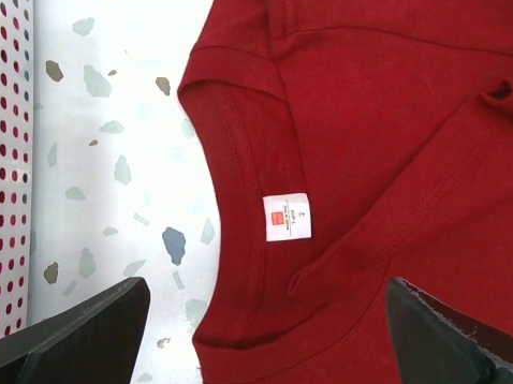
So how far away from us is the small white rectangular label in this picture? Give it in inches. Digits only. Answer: 9.1
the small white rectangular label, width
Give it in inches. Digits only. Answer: 0.9
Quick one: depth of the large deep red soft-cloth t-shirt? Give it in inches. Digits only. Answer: 9.1
